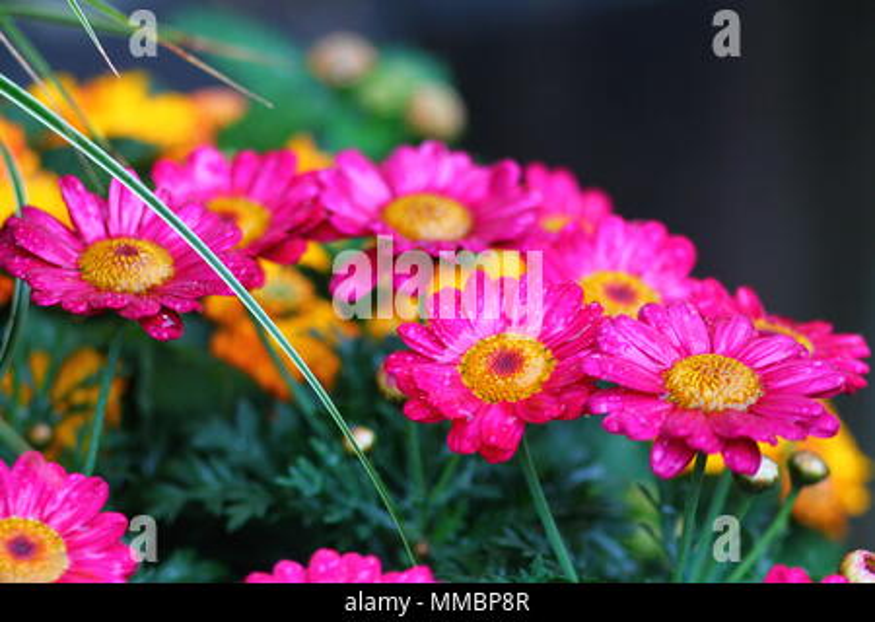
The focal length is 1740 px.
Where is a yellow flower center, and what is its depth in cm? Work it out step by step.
Position in the image: (712, 383)
Edge pixels: (664, 380), (761, 387)
Apparent size = √((761 - 664)² + (387 - 380)²) = 97 px
True size ≈ 1.9 cm
Depth = focal length × true size / apparent size = 1740 × 1.9 / 97 = 34.1 cm
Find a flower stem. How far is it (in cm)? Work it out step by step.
Position in the image: (547, 516)
Edge pixels: (524, 438), (572, 582)
Apparent size = √((572 - 524)² + (582 - 438)²) = 152 px
True size ≈ 3.0 cm
Depth = focal length × true size / apparent size = 1740 × 3.0 / 152 = 34.3 cm
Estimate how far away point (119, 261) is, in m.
0.366
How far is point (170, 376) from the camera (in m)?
0.478
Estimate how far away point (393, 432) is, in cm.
43.1
